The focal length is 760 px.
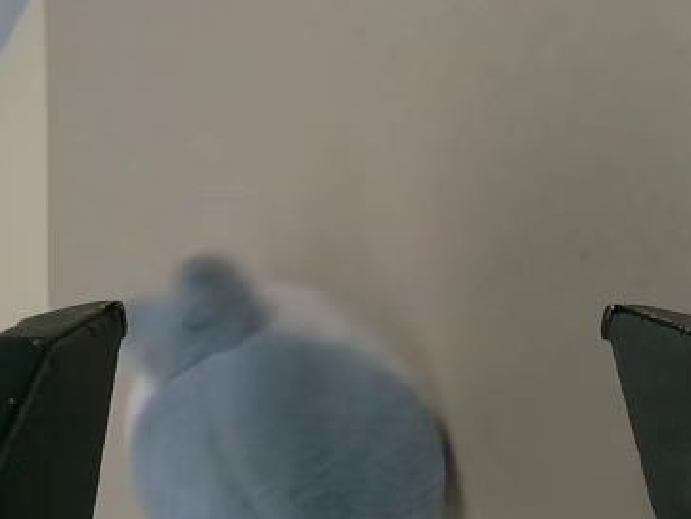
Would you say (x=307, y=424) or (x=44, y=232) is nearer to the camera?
(x=307, y=424)

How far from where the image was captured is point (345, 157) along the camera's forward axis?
22.3cm

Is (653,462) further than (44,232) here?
No

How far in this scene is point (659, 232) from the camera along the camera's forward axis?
0.145m

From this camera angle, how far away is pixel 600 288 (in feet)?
0.499

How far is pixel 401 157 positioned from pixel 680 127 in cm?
7.7

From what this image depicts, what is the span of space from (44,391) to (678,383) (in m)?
0.069

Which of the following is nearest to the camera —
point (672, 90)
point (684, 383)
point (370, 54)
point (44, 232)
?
point (684, 383)

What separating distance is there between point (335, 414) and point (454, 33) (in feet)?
0.341

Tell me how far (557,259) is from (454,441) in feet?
0.155

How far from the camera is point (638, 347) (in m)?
0.099

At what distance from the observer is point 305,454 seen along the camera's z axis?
14.5 cm

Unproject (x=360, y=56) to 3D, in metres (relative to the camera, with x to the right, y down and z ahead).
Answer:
(0.004, -0.060, 0.224)

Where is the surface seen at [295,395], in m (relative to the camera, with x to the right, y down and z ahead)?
(-0.010, 0.027, 0.148)

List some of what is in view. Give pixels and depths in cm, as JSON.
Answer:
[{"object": "matte desk", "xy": [458, 31], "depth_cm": 19.4}]

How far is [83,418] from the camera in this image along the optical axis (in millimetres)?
84

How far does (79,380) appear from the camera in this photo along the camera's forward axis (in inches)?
3.25

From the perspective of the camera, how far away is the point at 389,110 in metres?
0.211
